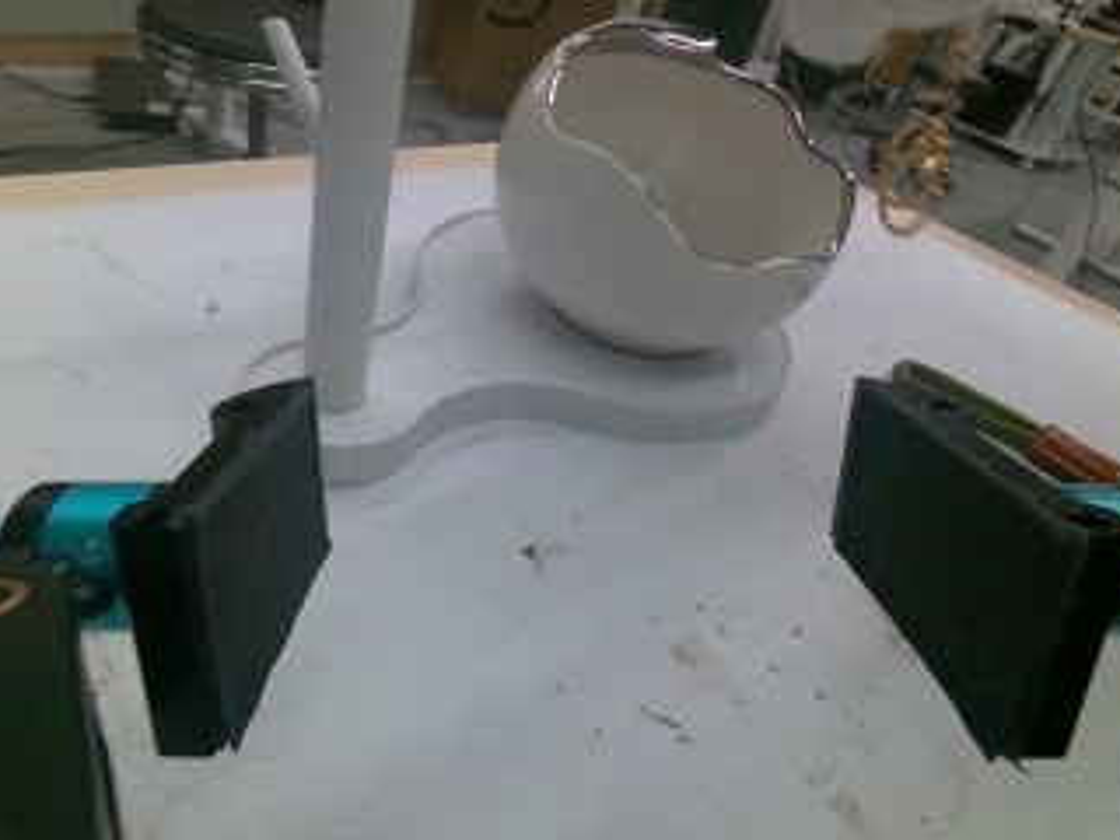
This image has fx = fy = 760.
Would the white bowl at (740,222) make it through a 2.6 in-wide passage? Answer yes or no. No
